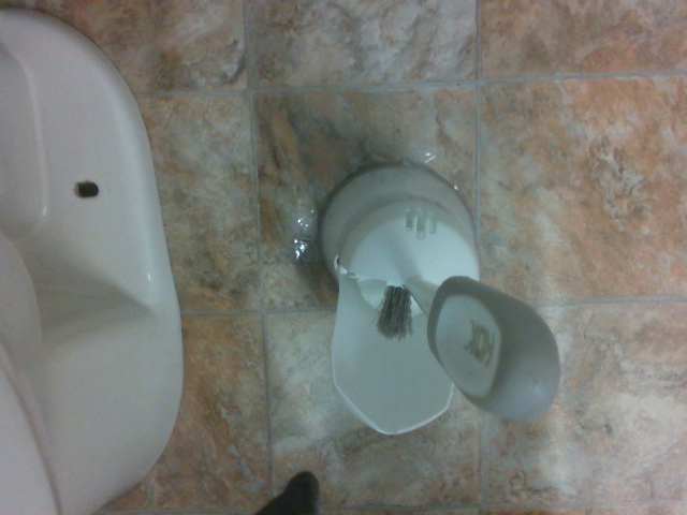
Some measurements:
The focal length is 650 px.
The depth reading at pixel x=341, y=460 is 61.2 centimeters.
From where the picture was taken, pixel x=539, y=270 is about 57.7 centimeters away.
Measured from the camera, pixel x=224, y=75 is 56.2 centimeters away.
